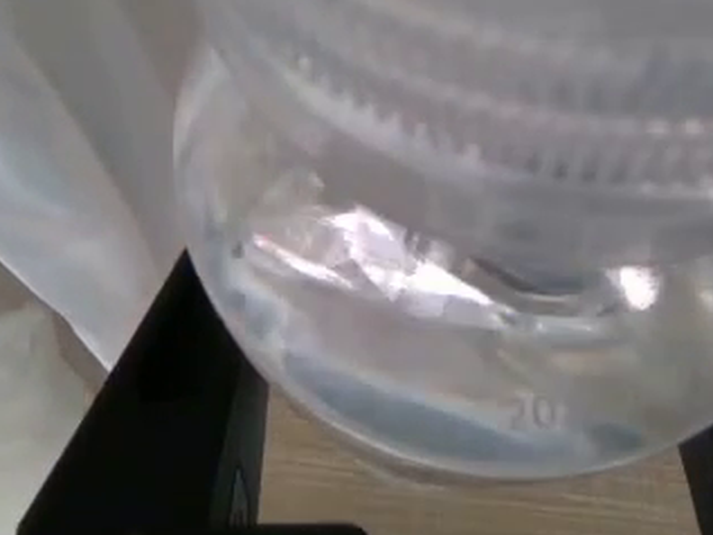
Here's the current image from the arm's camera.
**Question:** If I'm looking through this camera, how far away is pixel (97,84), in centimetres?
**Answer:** I'd estimate 22.2 cm.

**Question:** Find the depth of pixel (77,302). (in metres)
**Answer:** I'd say 0.199 m.

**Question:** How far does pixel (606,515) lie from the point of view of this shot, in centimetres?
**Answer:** Around 25.7 cm.

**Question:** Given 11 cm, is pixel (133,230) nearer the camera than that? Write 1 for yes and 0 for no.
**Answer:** 0

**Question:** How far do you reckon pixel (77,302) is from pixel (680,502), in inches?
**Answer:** Looks like 7.9 in.

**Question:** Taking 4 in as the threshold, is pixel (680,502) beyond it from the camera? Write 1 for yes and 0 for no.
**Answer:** 1

